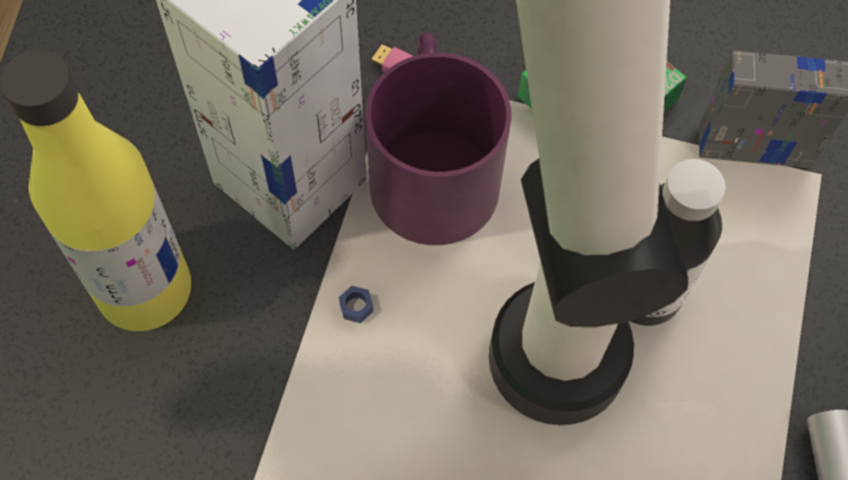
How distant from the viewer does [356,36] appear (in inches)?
23.45

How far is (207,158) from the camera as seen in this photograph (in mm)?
703

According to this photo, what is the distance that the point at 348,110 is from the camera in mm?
647

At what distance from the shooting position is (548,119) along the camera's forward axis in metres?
0.397

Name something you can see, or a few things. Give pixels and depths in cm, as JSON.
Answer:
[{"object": "bottle", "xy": [96, 198], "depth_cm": 55.5}, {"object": "mug", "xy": [436, 135], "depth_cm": 75.0}]

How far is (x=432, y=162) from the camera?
0.741 metres

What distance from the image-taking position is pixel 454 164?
74.0 centimetres

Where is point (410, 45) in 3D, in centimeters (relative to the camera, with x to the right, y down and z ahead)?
(-1.0, -13.7, 78.8)

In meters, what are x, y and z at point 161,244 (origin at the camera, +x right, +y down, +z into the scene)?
(-0.147, 0.003, 0.626)

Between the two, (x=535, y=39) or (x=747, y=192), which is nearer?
(x=535, y=39)

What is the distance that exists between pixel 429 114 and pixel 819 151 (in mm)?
255

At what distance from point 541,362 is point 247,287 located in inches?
7.71

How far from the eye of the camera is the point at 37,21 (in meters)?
0.792

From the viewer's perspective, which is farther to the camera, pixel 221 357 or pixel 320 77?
pixel 221 357

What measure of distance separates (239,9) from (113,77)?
0.834 feet

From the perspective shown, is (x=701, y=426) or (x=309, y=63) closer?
(x=309, y=63)

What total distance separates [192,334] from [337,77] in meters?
0.194

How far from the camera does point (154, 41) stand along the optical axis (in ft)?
2.579
